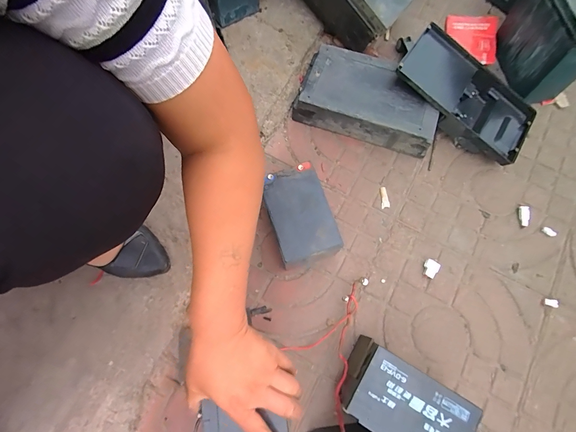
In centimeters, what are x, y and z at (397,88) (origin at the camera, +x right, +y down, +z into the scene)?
(20.9, -24.4, 57.3)

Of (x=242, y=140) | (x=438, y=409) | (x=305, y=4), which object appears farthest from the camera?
(x=305, y=4)

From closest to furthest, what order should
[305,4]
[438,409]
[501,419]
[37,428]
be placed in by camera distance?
[438,409]
[37,428]
[501,419]
[305,4]

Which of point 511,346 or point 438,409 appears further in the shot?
point 511,346

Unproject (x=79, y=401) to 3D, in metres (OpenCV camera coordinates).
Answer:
(-0.313, 0.278, 0.449)

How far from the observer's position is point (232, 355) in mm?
310

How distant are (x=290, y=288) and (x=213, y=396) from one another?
0.24m

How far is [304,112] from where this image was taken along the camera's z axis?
0.59 meters

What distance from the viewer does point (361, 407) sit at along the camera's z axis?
0.39m

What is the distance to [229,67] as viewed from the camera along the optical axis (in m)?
0.23

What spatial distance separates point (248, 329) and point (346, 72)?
509 mm

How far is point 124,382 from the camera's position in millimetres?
470

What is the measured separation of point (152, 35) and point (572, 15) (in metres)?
0.69

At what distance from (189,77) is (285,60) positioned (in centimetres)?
50.1

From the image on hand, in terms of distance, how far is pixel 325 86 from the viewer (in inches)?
22.99

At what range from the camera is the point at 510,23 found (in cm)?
68.2

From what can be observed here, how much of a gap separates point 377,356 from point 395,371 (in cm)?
2.8

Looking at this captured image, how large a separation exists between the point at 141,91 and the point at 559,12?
71.9cm

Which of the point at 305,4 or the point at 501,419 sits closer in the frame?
the point at 501,419

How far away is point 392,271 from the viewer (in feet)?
1.78

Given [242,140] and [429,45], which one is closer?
[242,140]

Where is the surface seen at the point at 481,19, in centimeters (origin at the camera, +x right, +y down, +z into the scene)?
(46.0, -46.7, 71.3)

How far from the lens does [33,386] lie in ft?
1.47
